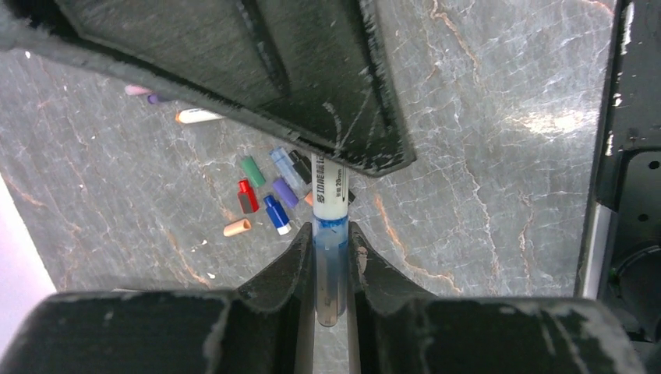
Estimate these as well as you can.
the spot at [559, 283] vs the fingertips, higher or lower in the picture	lower
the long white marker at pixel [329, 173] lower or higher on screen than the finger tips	higher
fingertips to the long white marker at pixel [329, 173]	5 cm
